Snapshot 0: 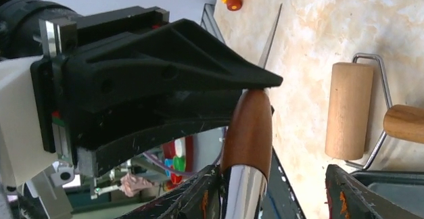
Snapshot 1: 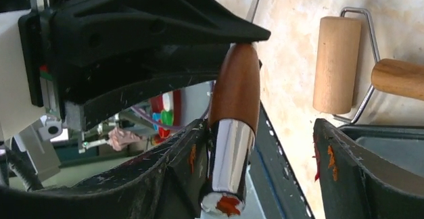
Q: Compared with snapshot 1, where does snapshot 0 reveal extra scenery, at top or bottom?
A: Top.
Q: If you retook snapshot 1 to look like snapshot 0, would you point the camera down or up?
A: Up.
